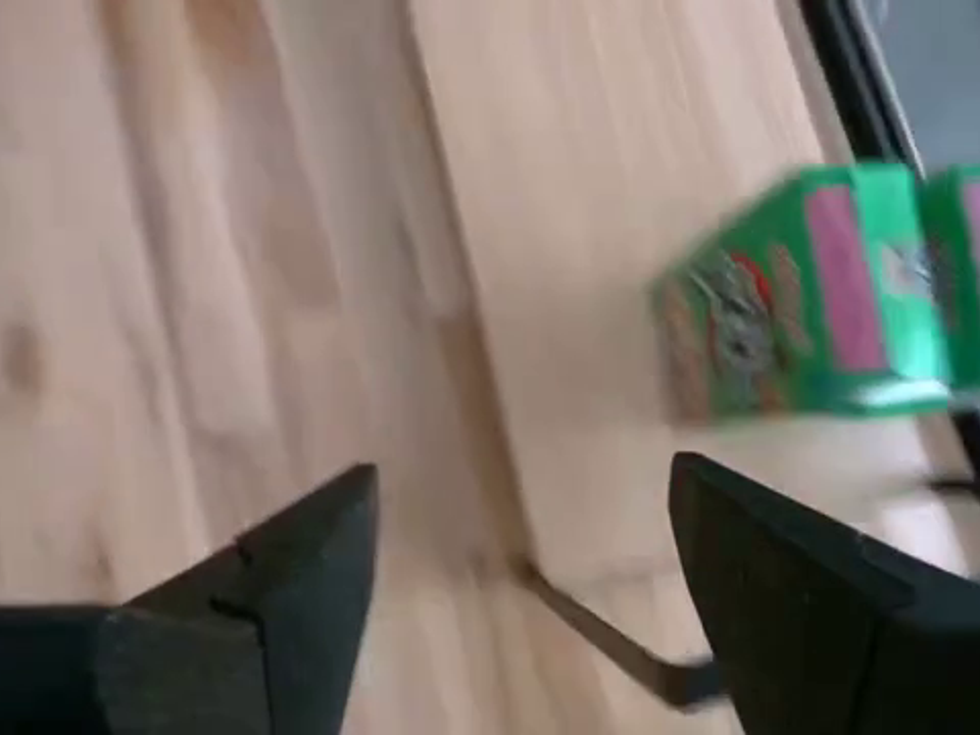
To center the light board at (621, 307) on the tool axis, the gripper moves 6.0 centimetres to the right and 2.9 centimetres down.
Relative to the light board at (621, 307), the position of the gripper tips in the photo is lower.
